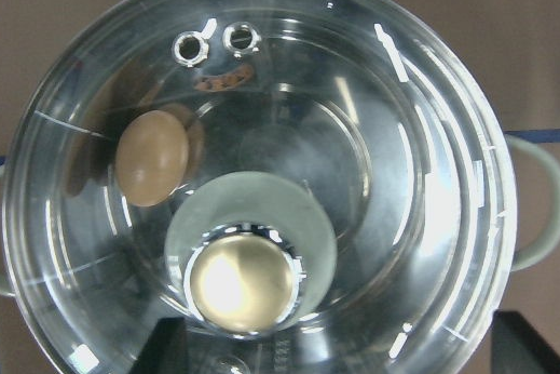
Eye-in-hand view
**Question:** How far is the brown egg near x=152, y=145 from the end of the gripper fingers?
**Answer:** 0.17 meters

